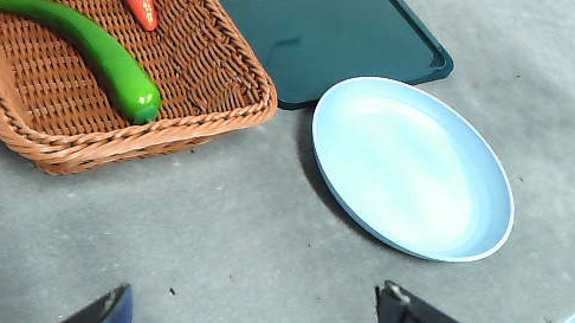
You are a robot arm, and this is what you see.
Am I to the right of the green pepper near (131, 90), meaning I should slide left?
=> Yes
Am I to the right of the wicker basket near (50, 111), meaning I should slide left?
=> Yes
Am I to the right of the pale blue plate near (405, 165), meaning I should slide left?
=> No
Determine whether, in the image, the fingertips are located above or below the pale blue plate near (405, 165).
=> The fingertips appear below the pale blue plate near (405, 165) in the image.
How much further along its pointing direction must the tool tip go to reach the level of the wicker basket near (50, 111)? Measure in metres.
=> Looks like 0.262 metres.
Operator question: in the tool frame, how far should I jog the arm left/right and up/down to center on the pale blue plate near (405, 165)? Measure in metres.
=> Move 0.138 metres to the right and 0.080 metres down.
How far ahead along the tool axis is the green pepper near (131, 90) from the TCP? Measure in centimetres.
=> About 26.4 centimetres, forward only.
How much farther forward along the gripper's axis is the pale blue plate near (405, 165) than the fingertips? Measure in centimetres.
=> 36.5 centimetres from the fingertips.
